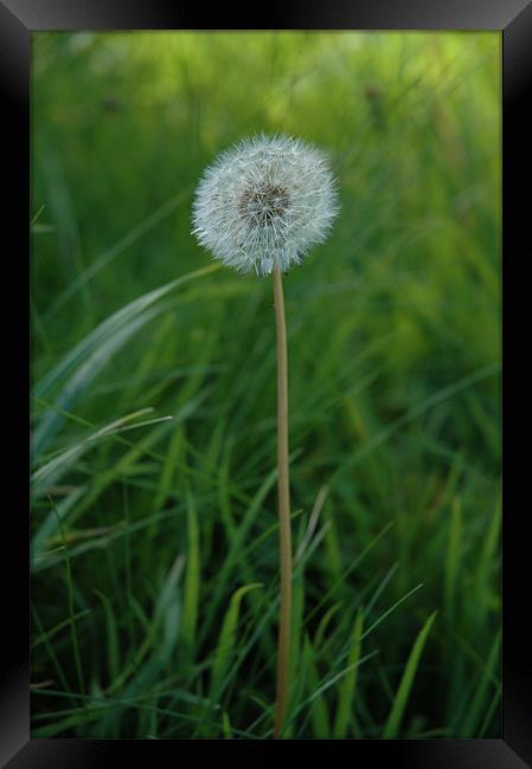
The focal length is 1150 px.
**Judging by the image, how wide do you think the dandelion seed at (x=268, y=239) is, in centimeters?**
around 3.8 cm

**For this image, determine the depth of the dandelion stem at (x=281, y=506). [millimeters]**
around 348 mm

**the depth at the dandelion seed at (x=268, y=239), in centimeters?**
around 35.3 cm

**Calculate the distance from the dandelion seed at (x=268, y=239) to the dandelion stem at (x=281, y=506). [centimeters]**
around 8.2 cm

